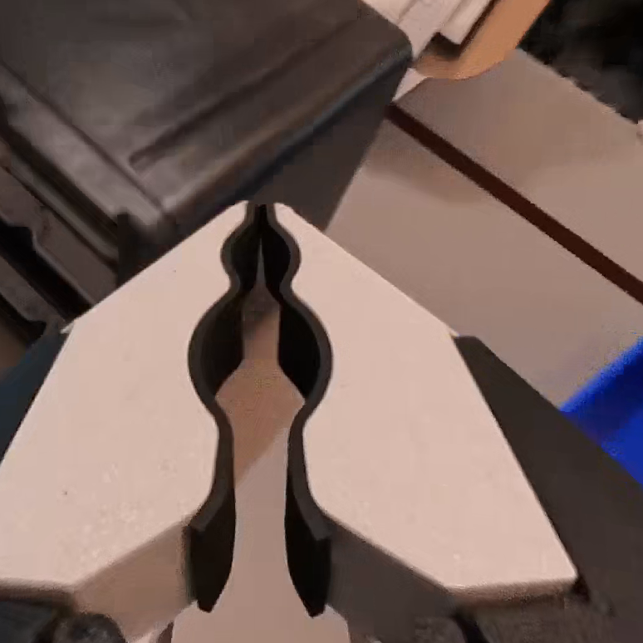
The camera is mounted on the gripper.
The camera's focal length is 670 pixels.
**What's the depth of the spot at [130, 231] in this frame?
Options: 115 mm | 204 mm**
204 mm

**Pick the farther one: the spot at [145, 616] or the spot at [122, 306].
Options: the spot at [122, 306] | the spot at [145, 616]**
the spot at [122, 306]

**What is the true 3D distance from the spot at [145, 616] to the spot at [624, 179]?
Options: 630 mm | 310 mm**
630 mm

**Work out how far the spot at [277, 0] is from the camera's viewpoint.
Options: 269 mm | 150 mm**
269 mm

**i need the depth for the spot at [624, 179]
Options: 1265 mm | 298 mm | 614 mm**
614 mm

